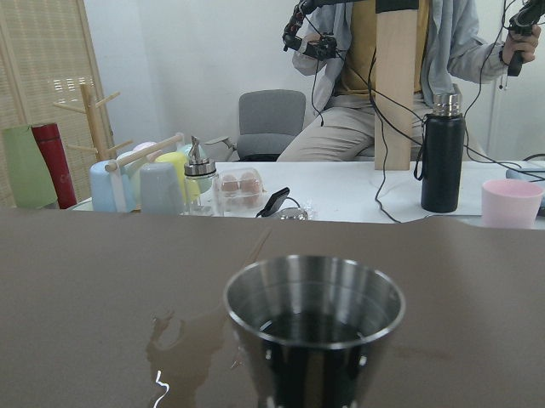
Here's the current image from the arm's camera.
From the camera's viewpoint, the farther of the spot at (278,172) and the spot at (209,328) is the spot at (278,172).
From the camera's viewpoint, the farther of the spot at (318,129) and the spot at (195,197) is the spot at (318,129).
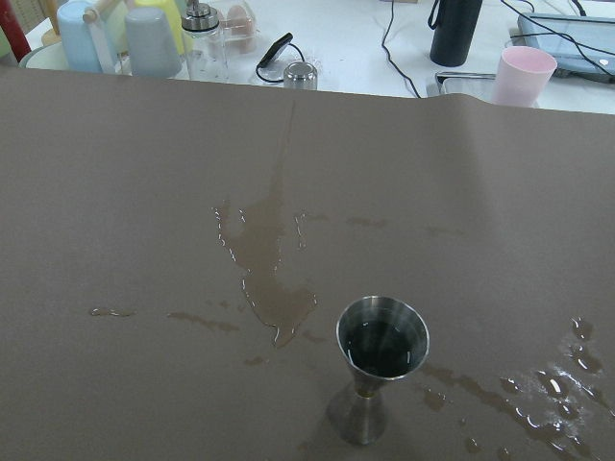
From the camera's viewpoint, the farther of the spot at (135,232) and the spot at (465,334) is the spot at (135,232).
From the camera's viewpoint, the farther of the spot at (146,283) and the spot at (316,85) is the spot at (316,85).
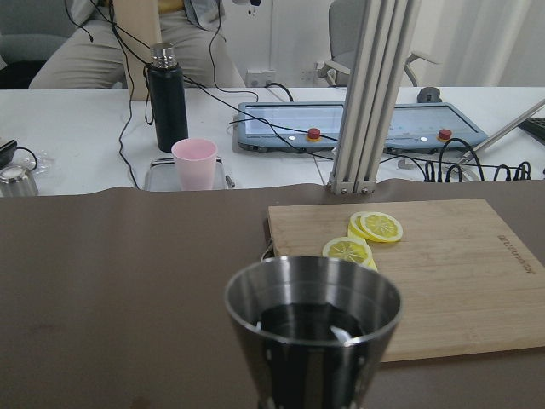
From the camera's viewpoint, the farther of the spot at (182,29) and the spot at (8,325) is the spot at (182,29).
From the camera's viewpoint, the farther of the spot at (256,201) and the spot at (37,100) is the spot at (37,100).
